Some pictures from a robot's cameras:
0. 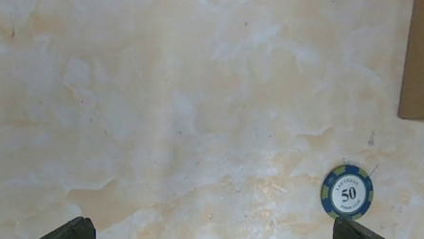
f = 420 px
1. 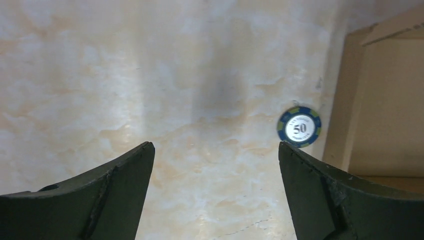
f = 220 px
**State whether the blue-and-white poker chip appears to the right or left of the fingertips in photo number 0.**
Right

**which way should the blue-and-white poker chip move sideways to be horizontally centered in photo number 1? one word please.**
Left

